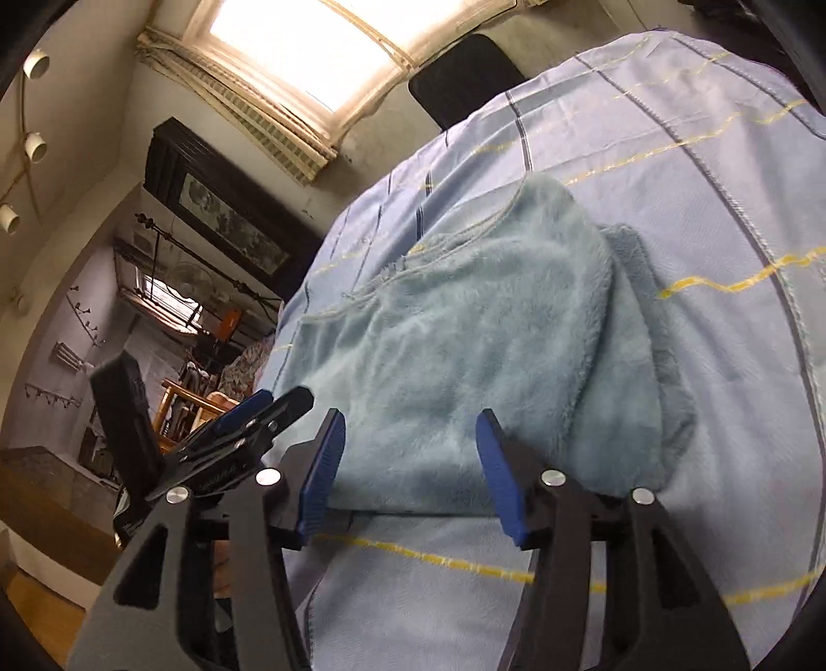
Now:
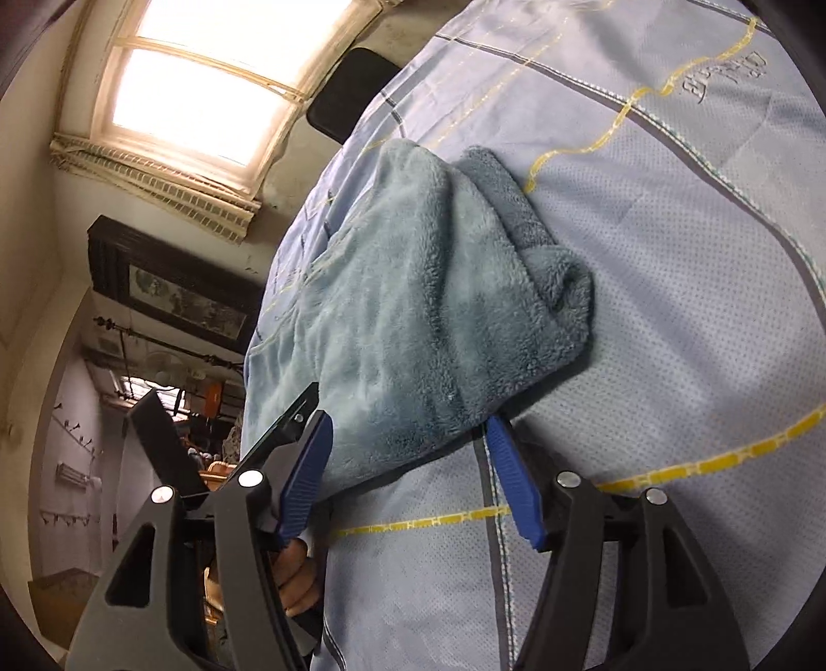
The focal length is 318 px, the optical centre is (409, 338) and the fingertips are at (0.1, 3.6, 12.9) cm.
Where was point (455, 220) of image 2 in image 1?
[611, 323]
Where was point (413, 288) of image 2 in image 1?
[562, 385]
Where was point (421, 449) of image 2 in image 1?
[489, 507]
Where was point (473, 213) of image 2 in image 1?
[634, 329]
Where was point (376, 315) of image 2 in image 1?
[495, 374]
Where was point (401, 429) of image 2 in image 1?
[482, 487]
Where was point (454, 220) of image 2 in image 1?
[610, 323]
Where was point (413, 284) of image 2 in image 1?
[563, 380]
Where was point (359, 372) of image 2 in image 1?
[451, 416]
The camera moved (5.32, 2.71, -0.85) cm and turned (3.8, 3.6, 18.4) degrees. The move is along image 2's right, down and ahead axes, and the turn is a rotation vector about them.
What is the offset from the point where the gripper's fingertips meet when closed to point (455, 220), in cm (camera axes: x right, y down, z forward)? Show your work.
Same point in image 1: (611, 323)
Lens distortion: too large to triangulate
Depth ≈ 14.5 cm
Right of the camera ≈ 2.2 cm
Down from the camera ≈ -5.7 cm
Offset = (right, down, depth) − fingertips = (2.2, -5.7, 14.5) − (0.1, 3.6, 12.9) = (2.1, -9.3, 1.6) cm
Between the fingers? no
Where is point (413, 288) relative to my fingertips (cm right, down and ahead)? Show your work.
Same point in image 1: (562, 385)
Lens distortion: small
Corrected for the turn = (562, 385) rotated by (-3.8, -3.6, -18.4) degrees = (549, 358)
Parallax in x = 549 − 413 = 136 px
Pixels from centre = 549 − 409 = 140 px
Depth = (focal length × move right − pixels from centre × move ahead) ÷ parallax = (318 × 5.32 − 140 × (-0.85)) ÷ 136 = (1691.76 − (-119)) ÷ 136 = 1810.76 ÷ 136 = 13.3 cm
Right of the camera = (x − centre x) × depth ÷ focal length = (413 − 409) × 13.3 ÷ 318 = 0.2 cm
Down from the camera = (y − centre y) × depth ÷ focal length = (288 − 338) × 13.3 ÷ 318 = -2.1 cm
Offset = (right, down, depth) − fingertips = (0.2, -2.1, 13.3) − (0.1, 3.6, 12.9) = (0.1, -5.7, 0.4) cm
Between the fingers? no
